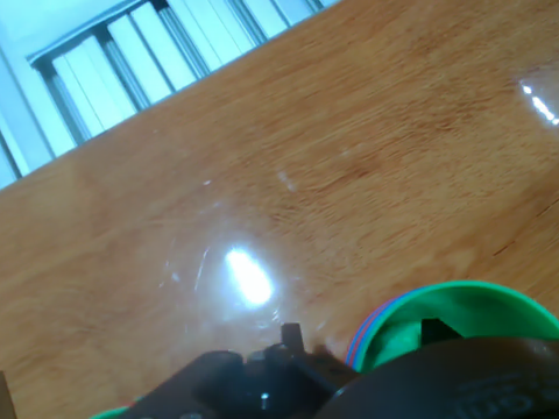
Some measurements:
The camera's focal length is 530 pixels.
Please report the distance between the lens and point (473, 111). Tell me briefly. Somewhere near 33.7 cm.
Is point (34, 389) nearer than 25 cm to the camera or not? no
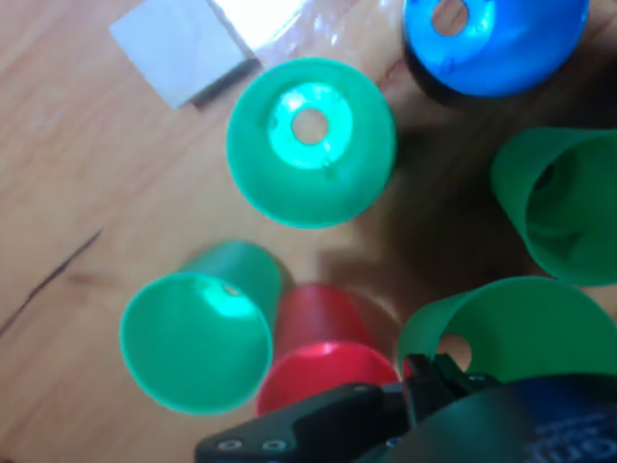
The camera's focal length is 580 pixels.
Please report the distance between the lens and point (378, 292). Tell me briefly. Somewhere near 38.1 cm.
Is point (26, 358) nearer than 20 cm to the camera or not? no
